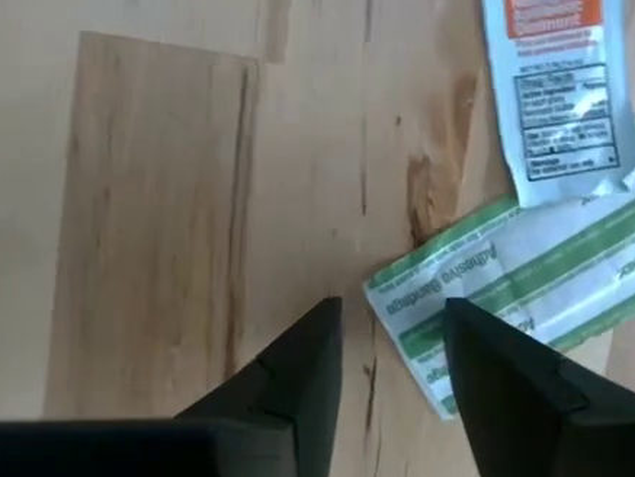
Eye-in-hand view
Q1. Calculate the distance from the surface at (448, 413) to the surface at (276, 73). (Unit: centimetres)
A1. Roughly 8.5 cm.

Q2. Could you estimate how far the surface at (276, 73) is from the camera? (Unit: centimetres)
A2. Roughly 9.9 cm.

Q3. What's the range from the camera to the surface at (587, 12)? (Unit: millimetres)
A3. Roughly 97 mm.

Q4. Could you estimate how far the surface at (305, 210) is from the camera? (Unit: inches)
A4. Roughly 4.0 in.

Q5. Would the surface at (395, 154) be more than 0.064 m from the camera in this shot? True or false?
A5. True.

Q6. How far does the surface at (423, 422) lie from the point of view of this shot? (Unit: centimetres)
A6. Roughly 10.9 cm.

